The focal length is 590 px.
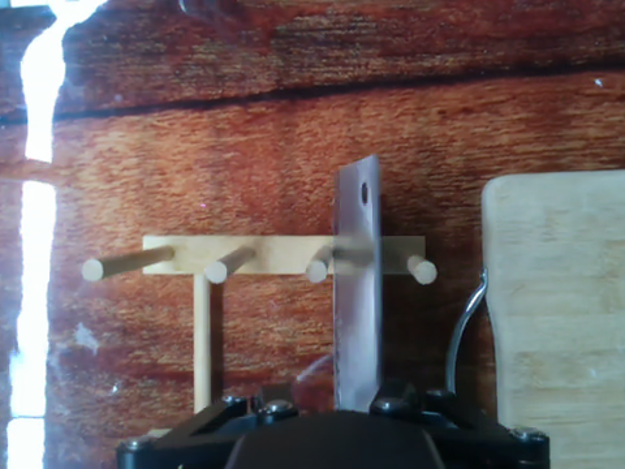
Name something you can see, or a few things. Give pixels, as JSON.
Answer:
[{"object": "small wooden peg rack", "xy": [205, 267]}]

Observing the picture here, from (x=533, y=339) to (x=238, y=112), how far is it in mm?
210

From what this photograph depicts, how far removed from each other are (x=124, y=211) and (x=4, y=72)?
0.343ft

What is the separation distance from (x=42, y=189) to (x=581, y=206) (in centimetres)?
30.5

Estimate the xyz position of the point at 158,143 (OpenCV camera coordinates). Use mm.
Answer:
(-89, -52, 346)

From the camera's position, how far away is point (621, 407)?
0.319m

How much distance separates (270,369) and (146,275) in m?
0.090

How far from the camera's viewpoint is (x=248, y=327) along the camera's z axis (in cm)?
34.5

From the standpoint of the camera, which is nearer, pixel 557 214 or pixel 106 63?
pixel 557 214

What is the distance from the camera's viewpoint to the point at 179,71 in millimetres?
344

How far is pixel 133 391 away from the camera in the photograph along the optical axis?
1.143ft

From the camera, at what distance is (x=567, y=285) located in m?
0.319

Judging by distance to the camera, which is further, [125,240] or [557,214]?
[125,240]

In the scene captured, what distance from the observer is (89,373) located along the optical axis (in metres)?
0.349

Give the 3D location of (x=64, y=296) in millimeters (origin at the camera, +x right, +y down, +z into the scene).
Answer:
(-142, 36, 349)

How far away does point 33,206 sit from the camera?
0.349m

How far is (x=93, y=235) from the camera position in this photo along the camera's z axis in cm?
34.8
